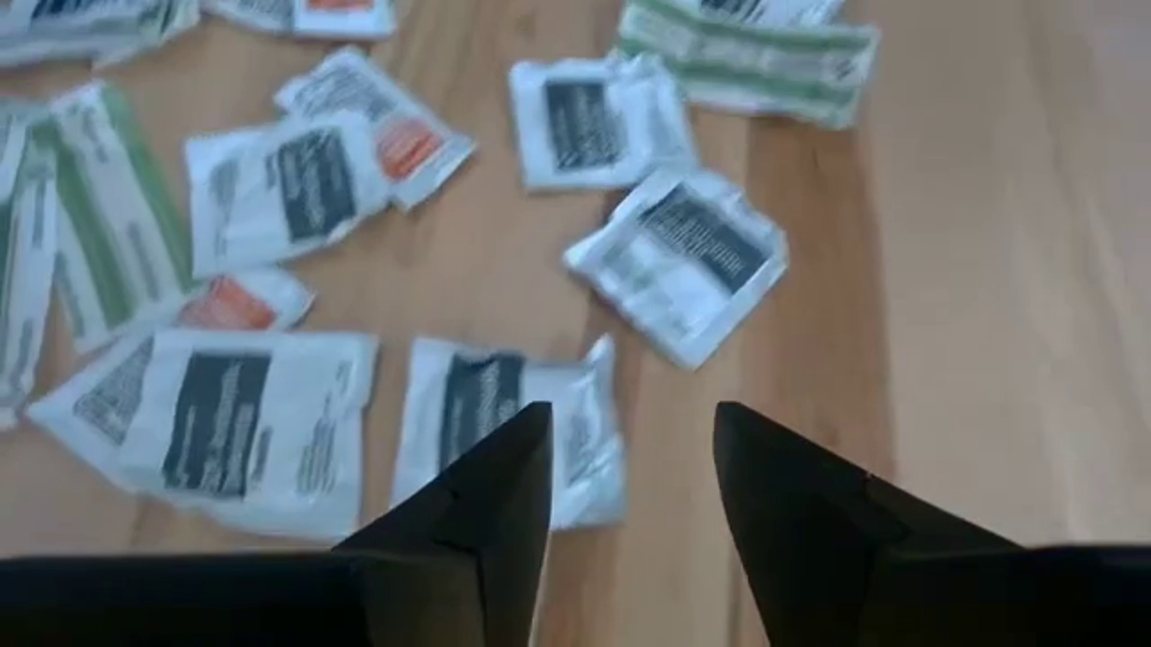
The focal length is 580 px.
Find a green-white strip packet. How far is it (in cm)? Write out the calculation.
Position in the image: (752, 70)
Endpoints: (617, 47), (866, 79)
Size in pixels = sqrt((866 - 617)**2 + (79 - 47)**2) = 251 px
Actual size ~ 8.6 cm
Depth = focal length * actual size / size in pixels = 580 * 8.6 / 251 = 19.9 cm
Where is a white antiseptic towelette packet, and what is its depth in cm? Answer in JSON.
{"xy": [421, 150], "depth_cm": 18.2}
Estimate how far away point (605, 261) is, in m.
0.170
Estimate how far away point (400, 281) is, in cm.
16.5
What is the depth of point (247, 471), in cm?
14.1
